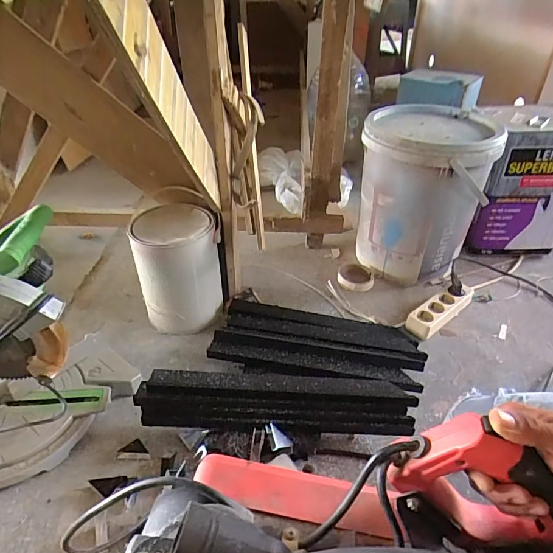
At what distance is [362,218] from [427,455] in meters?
0.77

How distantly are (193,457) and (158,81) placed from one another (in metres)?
0.56

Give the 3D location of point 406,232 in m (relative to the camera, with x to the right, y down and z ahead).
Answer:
(0.293, -0.099, 0.932)

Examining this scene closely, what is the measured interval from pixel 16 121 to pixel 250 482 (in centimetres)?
102.0

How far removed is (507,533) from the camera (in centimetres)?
37.5

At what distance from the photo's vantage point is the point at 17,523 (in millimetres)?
593

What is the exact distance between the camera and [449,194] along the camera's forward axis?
860 millimetres

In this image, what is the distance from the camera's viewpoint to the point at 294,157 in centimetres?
139.8

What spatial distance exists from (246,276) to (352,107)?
75.9cm

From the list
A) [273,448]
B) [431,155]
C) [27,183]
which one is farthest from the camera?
[27,183]

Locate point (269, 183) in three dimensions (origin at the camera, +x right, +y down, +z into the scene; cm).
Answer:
(-2.4, -32.8, 145.6)

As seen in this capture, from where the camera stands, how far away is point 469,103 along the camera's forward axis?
126.1cm

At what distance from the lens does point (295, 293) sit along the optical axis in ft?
3.31

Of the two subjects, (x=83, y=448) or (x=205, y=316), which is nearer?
(x=83, y=448)

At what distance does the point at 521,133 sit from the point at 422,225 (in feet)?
1.00

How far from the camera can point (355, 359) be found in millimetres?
794

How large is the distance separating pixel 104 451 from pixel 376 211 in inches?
28.84

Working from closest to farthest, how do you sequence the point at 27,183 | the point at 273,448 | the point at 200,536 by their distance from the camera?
the point at 200,536 → the point at 273,448 → the point at 27,183

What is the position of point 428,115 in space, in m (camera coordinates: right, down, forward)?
(0.358, -0.378, 0.971)

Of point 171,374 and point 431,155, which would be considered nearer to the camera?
point 171,374

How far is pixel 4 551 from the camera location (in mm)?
564

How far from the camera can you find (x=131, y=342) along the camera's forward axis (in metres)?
0.88

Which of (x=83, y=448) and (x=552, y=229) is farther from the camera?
(x=552, y=229)
